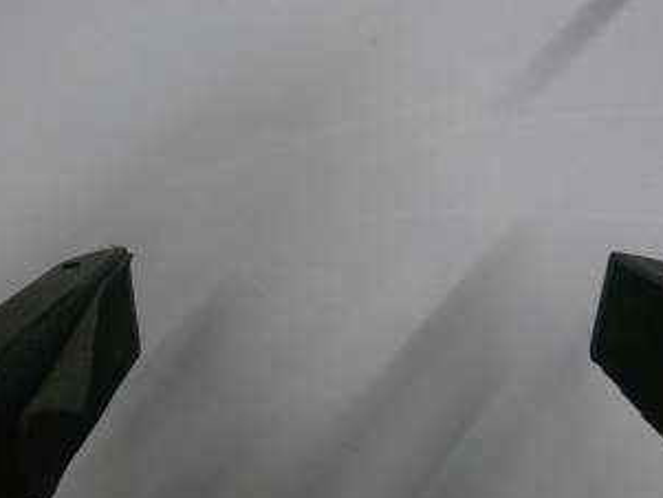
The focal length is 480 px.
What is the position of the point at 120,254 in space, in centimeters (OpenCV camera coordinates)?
(-3.8, 0.1, 8.5)

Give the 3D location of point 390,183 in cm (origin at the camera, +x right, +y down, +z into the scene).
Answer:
(1.6, -1.7, 12.6)

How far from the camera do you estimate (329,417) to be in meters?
0.112

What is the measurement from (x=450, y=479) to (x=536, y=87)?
108 millimetres

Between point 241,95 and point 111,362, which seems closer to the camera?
point 111,362

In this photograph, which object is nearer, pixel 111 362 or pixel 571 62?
pixel 111 362

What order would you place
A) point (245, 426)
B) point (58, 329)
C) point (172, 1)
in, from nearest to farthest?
point (58, 329) → point (245, 426) → point (172, 1)

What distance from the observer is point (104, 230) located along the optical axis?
0.116m

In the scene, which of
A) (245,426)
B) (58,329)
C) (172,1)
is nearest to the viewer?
(58,329)

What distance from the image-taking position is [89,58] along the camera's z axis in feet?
0.412

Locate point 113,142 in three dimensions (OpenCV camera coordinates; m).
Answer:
(-0.056, -0.028, 0.121)

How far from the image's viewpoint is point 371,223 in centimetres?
12.3

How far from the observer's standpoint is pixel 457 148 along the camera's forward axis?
13.1 centimetres

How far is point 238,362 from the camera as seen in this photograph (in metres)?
0.112

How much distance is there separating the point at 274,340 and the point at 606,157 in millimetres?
104

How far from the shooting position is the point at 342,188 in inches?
4.91

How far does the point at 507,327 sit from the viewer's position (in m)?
0.121

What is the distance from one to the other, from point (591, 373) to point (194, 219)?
10.6 centimetres

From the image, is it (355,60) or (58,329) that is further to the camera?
(355,60)

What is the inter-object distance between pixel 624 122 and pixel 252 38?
4.27 inches

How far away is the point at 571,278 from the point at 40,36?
0.510ft

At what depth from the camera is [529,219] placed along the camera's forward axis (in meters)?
0.128

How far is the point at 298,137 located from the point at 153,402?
0.074 metres
